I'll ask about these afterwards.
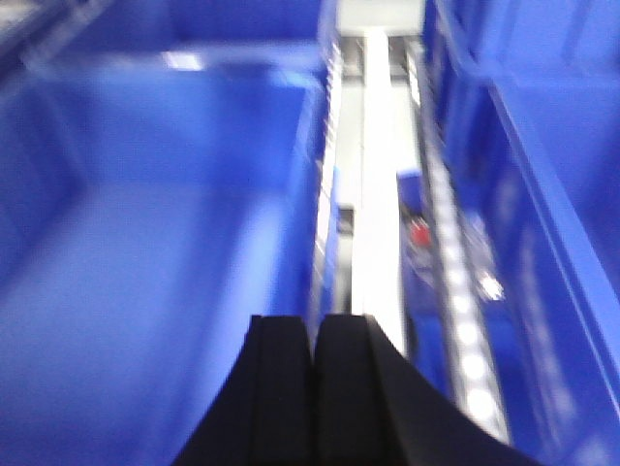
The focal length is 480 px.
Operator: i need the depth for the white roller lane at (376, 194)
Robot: 66.8 centimeters
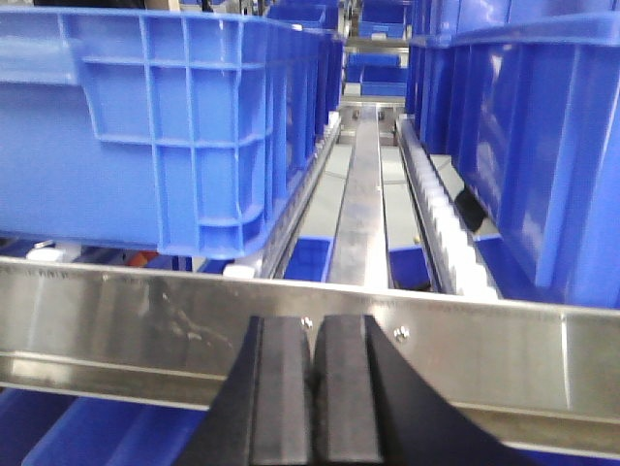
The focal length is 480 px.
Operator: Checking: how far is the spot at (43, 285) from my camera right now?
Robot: 30.5 centimeters
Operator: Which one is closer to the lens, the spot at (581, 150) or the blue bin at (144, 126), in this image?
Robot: the spot at (581, 150)
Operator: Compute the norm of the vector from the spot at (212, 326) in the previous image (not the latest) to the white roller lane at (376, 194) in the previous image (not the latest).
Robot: 31.7 centimeters
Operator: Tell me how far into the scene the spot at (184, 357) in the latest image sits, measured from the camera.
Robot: 29.0 centimeters
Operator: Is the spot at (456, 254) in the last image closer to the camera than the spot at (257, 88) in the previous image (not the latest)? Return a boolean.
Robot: true
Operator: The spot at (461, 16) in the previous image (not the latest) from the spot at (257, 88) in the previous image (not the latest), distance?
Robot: 27.0 centimeters
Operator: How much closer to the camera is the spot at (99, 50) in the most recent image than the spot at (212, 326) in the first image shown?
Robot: 16.2 centimeters
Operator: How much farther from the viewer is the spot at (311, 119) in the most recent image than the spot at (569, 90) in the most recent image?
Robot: 33.9 centimeters
